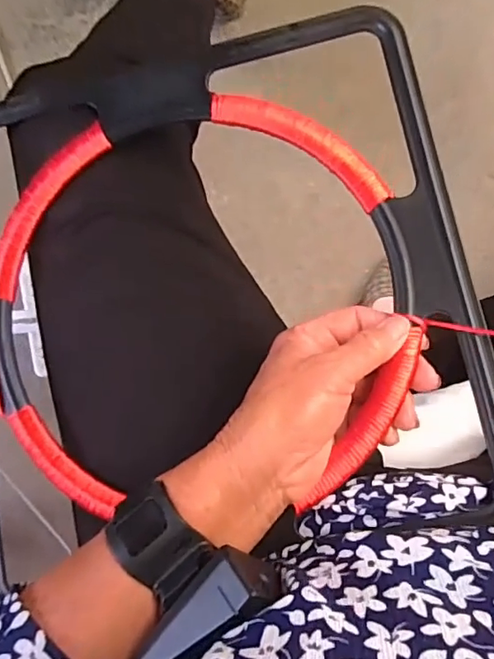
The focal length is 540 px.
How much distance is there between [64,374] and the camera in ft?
1.299

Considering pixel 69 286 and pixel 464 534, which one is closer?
pixel 464 534

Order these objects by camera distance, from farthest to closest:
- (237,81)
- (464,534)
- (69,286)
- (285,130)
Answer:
(237,81) → (69,286) → (285,130) → (464,534)

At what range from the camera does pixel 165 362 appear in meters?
0.435

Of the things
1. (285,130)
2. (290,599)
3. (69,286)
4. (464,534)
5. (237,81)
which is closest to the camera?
(290,599)

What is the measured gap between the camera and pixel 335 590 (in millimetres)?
222

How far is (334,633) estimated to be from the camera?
189mm

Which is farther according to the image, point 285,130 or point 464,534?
point 285,130

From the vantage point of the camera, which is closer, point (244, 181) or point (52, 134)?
point (52, 134)

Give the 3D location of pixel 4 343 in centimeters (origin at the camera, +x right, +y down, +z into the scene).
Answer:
(-15.8, 1.2, 38.0)

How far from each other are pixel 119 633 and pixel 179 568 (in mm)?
41

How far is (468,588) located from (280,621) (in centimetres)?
7.9

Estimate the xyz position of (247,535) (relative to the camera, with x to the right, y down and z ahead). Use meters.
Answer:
(0.001, 0.110, 0.280)

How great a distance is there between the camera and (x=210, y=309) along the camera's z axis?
1.452ft

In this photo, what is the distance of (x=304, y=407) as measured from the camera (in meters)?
0.269

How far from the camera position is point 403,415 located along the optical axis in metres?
0.297

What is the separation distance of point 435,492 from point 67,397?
0.259m

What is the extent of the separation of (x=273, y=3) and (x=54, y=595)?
762 mm

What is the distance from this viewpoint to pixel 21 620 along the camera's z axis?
0.262 meters

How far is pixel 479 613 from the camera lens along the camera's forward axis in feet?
0.634

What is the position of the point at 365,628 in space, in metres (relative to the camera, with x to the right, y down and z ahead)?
(0.045, 0.114, 0.194)

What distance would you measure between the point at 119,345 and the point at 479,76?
690mm

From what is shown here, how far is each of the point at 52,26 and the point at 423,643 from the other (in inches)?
34.38
